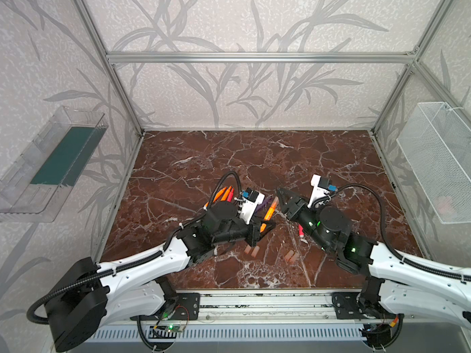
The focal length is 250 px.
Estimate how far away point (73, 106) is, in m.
0.818
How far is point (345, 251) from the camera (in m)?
0.578
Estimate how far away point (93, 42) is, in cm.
89.7
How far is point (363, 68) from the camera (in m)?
1.033
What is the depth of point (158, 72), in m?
1.035
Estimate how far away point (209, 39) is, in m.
0.933
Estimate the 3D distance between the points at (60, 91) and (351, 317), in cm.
111.1
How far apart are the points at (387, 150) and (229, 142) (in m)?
0.764
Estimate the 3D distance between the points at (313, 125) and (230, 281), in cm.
82.8
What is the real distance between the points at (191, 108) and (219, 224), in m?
0.726
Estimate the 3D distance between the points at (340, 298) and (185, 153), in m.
0.818
